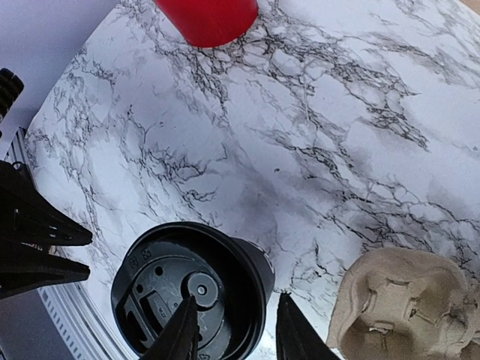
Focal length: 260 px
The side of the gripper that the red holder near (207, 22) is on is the left.
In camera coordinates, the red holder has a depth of 0.245 m.
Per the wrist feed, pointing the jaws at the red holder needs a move up.
